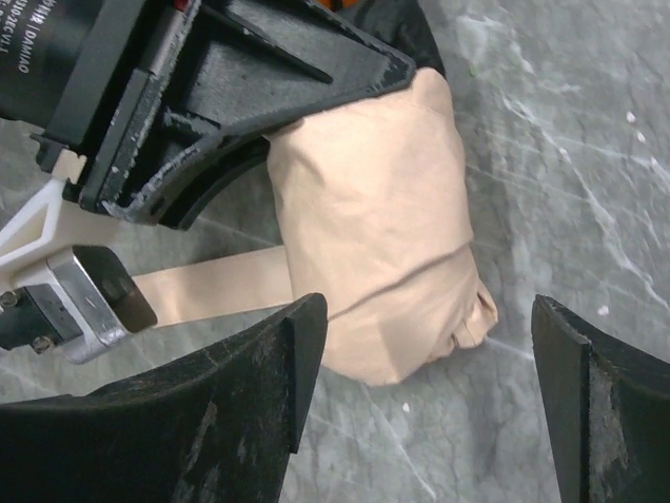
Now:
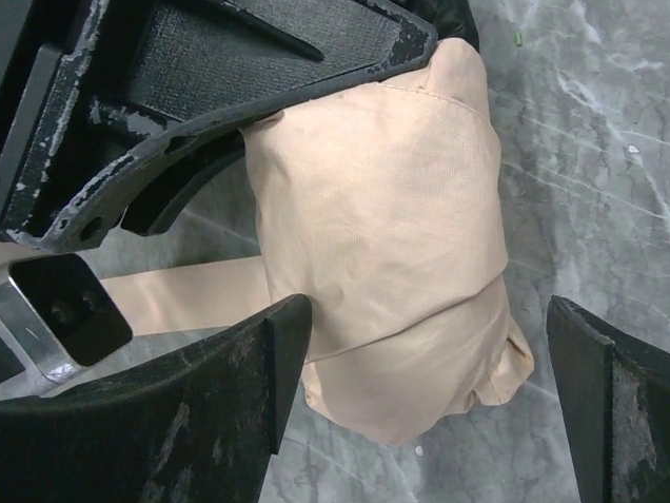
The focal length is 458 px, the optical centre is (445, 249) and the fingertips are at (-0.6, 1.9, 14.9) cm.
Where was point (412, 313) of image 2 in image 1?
[406, 268]
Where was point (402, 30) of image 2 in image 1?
[391, 61]
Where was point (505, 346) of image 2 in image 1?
[476, 299]
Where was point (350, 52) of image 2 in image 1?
[352, 76]
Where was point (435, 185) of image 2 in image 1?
[419, 171]
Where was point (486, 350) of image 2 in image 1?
[462, 301]
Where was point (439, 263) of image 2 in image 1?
[425, 228]
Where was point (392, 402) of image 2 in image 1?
[387, 346]
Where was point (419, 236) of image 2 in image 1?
[410, 209]
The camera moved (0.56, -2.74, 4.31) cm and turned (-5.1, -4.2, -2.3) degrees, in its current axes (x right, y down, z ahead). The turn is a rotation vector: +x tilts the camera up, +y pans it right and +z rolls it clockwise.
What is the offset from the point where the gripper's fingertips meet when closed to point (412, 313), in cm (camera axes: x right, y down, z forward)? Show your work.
Same point in image 1: (406, 268)
Lens distortion: small
With the camera's turn undone = (406, 268) rotated by (5.1, 4.2, 2.3) degrees = (440, 226)
Shift in y = 226 - 313 = -87 px
Pixels from centre = 226 - 249 = -23 px
Depth = (focal length * move down - pixels from centre * move ahead) / shift = (458 * (-2.74) - (-23) * 4.31) / (-87) = (-1254.92 - (-99.13)) / (-87) = -1155.79 / (-87) = 13.3 cm
Right of the camera = (x - centre x) * depth / focal length = (412 - 445) * 13.3 / 458 = -1.0 cm
Down from the camera = (y - centre y) * depth / focal length = (313 - 249) * 13.3 / 458 = 1.9 cm
Offset = (right, down, depth) - fingertips = (-1.0, 1.9, 13.3) - (-0.6, 1.9, 14.9) = (-0.4, 0.0, -1.6) cm
Would closing now pinch that exact spot? maybe
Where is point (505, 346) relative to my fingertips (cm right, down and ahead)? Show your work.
Same point in image 1: (476, 299)
Lens distortion: small
With the camera's turn undone = (476, 299) rotated by (5.1, 4.2, 2.3) degrees = (508, 260)
Shift in y = 260 - 346 = -86 px
Pixels from centre = 260 - 249 = 11 px
Depth = (focal length * move down - pixels from centre * move ahead) / shift = (458 * (-2.74) - 11 * 4.31) / (-86) = (-1254.92 - 47.41) / (-86) = -1302.33 / (-86) = 15.1 cm
Right of the camera = (x - centre x) * depth / focal length = (505 - 445) * 15.1 / 458 = 2.0 cm
Down from the camera = (y - centre y) * depth / focal length = (346 - 249) * 15.1 / 458 = 3.2 cm
Offset = (right, down, depth) - fingertips = (2.0, 3.2, 15.1) - (-0.6, 1.9, 14.9) = (2.6, 1.3, 0.2) cm
Would closing now pinch that exact spot? maybe
